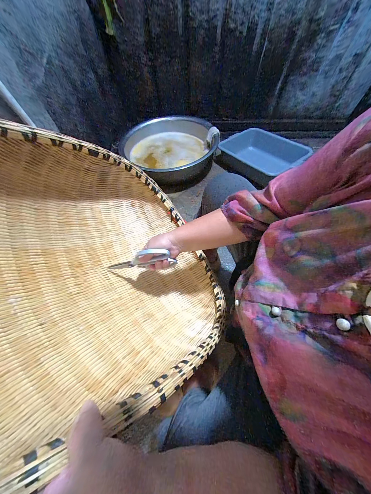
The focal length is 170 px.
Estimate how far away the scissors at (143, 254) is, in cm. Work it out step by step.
Opposite edges: (107, 267), (176, 264)
Actual span parallel to the image plane ≈ 18.5 cm
Apparent span = √((176 − 107)² + (267 − 264)²) = 69 px
Distance = focal length × actual span ÷ apparent span = 170 × 18.5 ÷ 69 = 45.6 cm
